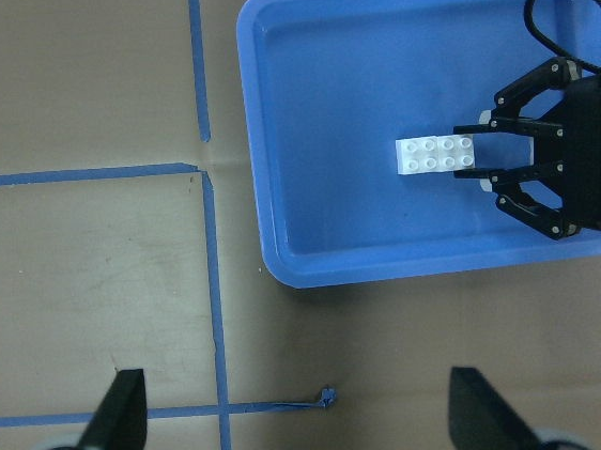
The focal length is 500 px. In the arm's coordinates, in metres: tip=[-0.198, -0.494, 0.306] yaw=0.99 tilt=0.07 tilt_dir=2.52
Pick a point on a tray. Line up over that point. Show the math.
Tray: at (344, 97)
Spot straight below the gripper: (277, 247)
Offset right in the image ≈ 0.066 m
Offset up in the image ≈ 0.136 m
Image right, in the arm's axes = (cos(yaw), sin(yaw)) = (cos(0.99), sin(0.99)) = (0.549, 0.836)
Image up, in the arm's axes = (-sin(yaw), cos(yaw)) = (-0.836, 0.549)
Move = offset right × image right + offset up × image up = 0.066 × (0.549, 0.836) + 0.136 × (-0.836, 0.549) = (-0.077, 0.130) m
Goal = tip + move = (-0.198, -0.494) + (-0.077, 0.130) = (-0.275, -0.364) m
Length of the move = √((-0.077)² + 0.130²) = 0.151 m
Lined up already (within 0.02 m)? 0.151 ≥ 0.02, so no
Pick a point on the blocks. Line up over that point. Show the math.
Blocks: at (435, 154)
Spot straight below the gripper: (277, 247)
Offset right in the image ≈ 0.144 m
Offset up in the image ≈ 0.079 m
Image right, in the arm's axes = (cos(yaw), sin(yaw)) = (cos(0.99), sin(0.99)) = (0.549, 0.836)
Image up, in the arm's axes = (-sin(yaw), cos(yaw)) = (-0.836, 0.549)
Move = offset right × image right + offset up × image up = 0.144 × (0.549, 0.836) + 0.079 × (-0.836, 0.549) = (0.013, 0.164) m
Goal = tip + move = (-0.198, -0.494) + (0.013, 0.164) = (-0.185, -0.330) m
Length of the move = √(0.013² + 0.164²) = 0.165 m
Lined up already (within 0.02 m)? 0.165 ≥ 0.02, so no
